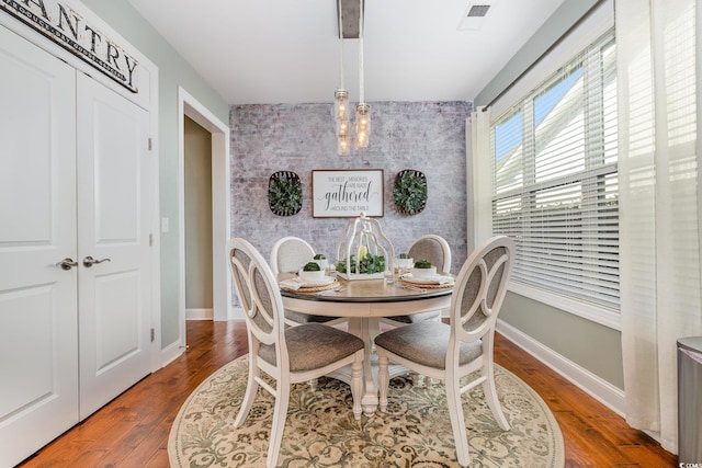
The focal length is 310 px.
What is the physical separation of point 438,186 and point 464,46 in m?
1.56

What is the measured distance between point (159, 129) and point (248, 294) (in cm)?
181

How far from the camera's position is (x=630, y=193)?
1.60m

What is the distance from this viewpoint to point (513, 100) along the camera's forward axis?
2920 mm

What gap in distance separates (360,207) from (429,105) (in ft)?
5.02

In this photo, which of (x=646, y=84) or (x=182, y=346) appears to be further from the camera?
(x=182, y=346)

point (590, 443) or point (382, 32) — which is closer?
point (590, 443)

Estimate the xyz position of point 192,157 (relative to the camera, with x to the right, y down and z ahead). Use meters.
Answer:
(-1.99, -0.96, 3.90)

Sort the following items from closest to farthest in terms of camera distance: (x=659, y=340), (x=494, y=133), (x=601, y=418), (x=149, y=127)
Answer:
(x=659, y=340) < (x=601, y=418) < (x=149, y=127) < (x=494, y=133)

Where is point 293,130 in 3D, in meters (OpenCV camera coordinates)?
(-0.71, -1.27, 3.84)

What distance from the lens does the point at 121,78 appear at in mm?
2061

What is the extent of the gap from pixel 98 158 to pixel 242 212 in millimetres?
1994

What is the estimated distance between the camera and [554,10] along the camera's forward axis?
229cm

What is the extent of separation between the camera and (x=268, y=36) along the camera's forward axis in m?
2.52

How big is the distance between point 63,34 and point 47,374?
177cm

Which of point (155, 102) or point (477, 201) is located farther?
point (477, 201)

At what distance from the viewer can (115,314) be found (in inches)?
79.0

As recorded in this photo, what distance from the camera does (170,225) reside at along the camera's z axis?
2662 mm

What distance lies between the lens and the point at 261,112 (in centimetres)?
386

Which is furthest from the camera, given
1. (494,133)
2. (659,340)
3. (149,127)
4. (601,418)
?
(494,133)

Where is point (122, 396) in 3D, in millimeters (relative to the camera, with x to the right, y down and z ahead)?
(-1483, 1052, 2016)

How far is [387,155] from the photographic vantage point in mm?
3855

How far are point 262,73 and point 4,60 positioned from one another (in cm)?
204
